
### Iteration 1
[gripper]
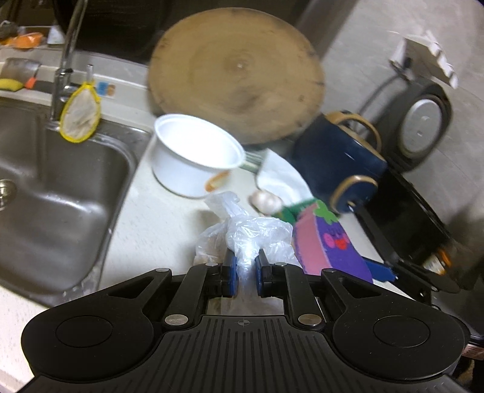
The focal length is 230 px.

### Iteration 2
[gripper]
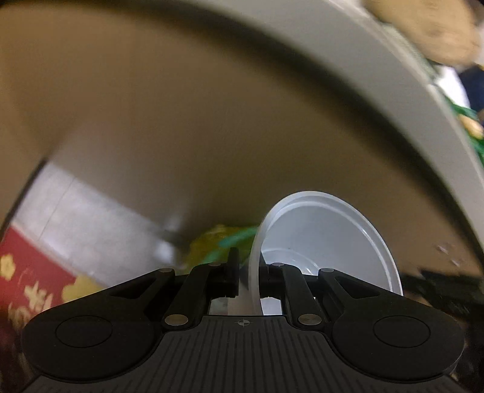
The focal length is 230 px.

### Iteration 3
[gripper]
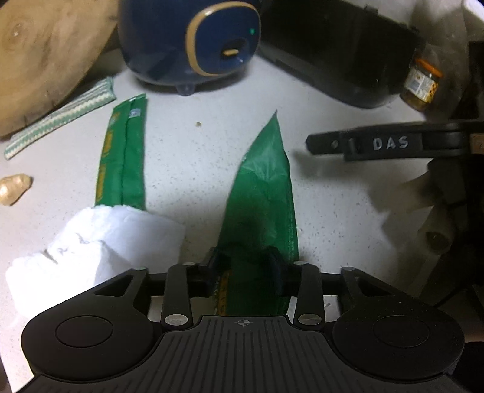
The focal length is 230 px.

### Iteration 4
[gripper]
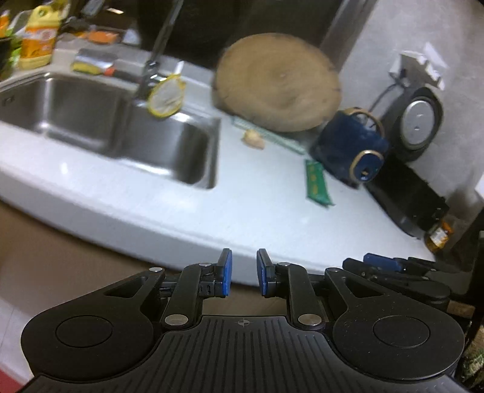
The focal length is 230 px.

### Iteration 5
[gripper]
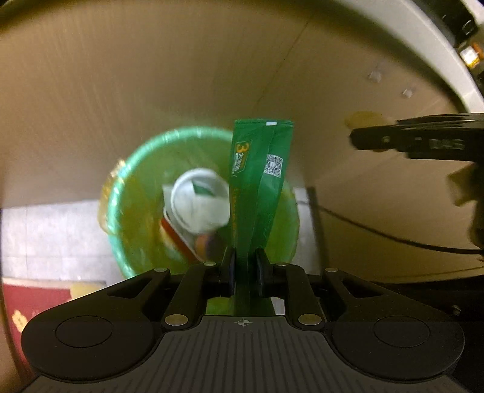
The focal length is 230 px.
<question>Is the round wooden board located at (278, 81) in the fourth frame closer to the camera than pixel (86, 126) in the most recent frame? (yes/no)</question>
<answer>No</answer>
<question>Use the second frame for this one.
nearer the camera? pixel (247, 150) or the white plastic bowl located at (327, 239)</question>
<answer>The white plastic bowl located at (327, 239)</answer>
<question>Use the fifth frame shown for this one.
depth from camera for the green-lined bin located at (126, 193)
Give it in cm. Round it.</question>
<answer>33 cm</answer>
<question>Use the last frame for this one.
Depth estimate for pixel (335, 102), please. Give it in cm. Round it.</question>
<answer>35 cm</answer>
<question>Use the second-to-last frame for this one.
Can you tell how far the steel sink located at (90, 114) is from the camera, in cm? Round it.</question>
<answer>56 cm</answer>
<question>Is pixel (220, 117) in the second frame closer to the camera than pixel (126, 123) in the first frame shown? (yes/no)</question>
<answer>Yes</answer>
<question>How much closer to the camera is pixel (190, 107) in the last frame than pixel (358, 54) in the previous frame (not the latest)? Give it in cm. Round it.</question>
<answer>28 cm</answer>
